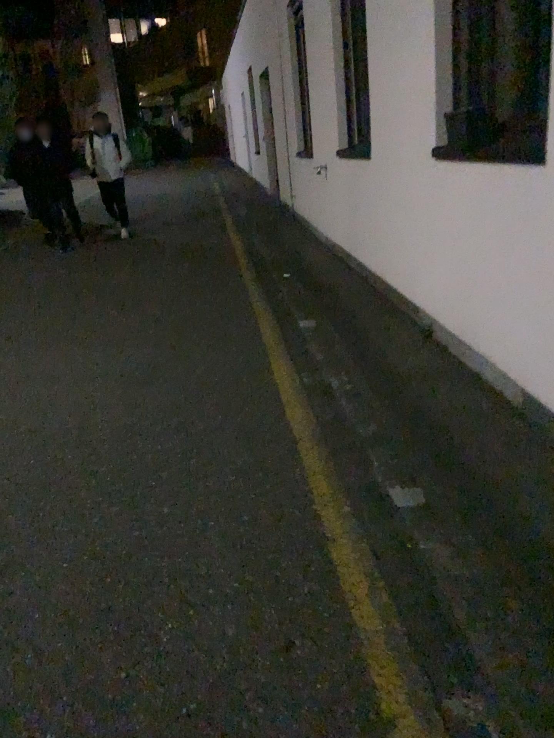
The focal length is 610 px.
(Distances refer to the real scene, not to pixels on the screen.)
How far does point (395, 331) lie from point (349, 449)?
56.7 inches

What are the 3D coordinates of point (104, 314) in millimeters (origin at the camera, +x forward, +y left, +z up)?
(4914, 1377, 374)

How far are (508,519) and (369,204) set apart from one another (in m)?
3.39

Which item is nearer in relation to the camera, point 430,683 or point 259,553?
point 430,683

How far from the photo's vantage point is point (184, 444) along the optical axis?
2.86m

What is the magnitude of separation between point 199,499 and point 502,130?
2.16 metres

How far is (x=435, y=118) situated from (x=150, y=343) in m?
2.30

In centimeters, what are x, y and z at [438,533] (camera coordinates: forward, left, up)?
(205, -54, -58)

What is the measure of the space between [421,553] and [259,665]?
0.65 meters

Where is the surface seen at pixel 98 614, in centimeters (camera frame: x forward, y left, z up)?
(188, 54, -77)

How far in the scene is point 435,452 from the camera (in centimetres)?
250

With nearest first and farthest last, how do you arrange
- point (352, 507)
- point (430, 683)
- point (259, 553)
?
1. point (430, 683)
2. point (259, 553)
3. point (352, 507)

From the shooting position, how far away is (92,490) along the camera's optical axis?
2.54 m

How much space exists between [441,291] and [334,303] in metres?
1.19

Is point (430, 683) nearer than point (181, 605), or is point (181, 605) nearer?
point (430, 683)

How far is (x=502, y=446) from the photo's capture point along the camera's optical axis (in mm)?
2467

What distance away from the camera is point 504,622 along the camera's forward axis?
5.46 ft

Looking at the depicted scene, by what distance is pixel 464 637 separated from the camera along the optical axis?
5.45 feet

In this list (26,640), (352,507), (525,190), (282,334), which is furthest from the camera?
(282,334)

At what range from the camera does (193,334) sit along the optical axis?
171 inches

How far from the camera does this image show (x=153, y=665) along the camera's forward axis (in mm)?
1682

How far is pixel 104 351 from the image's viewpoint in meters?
4.14

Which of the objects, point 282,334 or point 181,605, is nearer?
point 181,605
